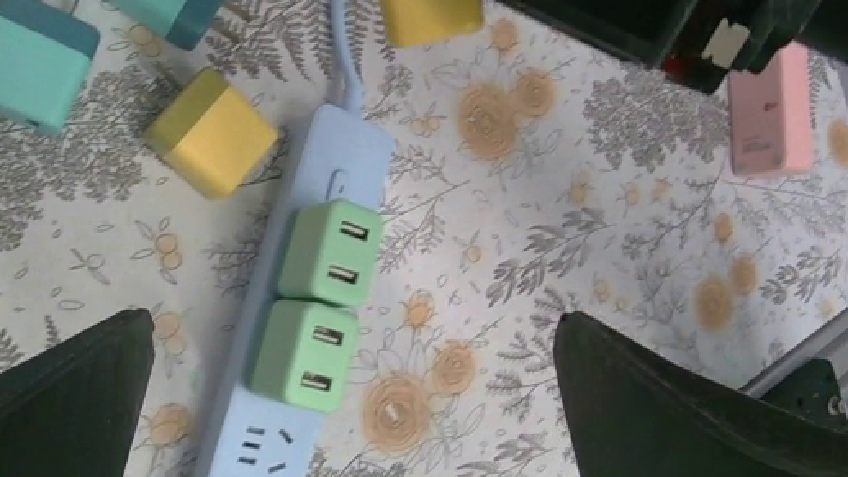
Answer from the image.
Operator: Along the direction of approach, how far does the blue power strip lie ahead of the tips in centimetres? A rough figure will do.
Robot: 5 cm.
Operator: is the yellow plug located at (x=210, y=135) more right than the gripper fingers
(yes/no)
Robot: No.
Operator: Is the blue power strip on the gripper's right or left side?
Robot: Left.
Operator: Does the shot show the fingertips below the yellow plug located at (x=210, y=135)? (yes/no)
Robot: Yes.
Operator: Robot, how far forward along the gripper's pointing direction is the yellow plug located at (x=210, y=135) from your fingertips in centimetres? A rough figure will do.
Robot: 15 cm.
